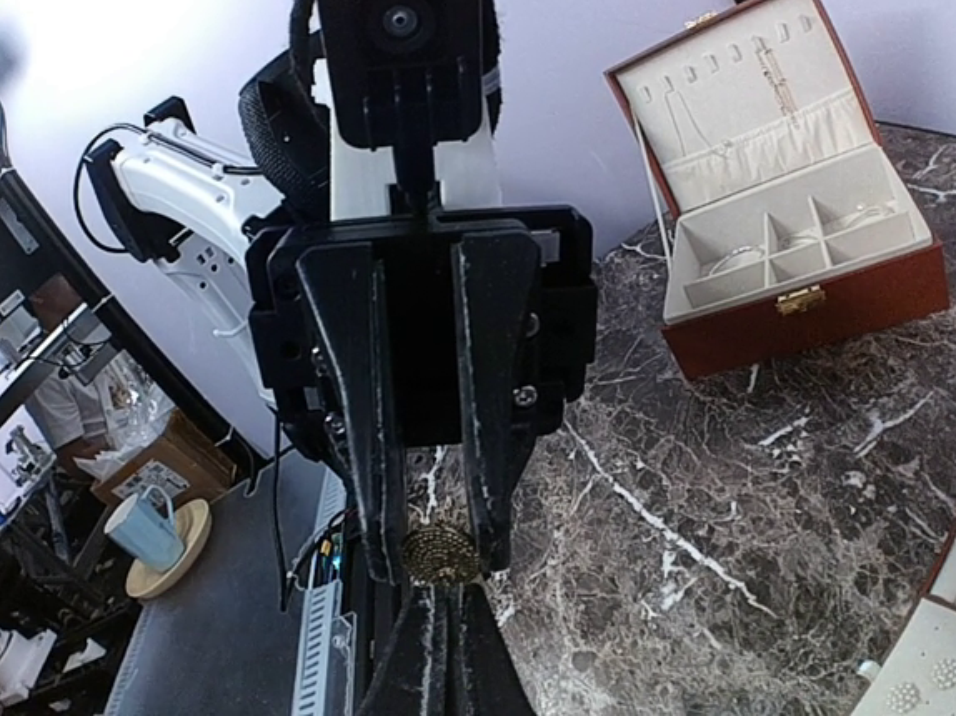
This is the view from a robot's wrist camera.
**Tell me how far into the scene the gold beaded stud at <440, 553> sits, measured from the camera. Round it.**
approx. 9 centimetres

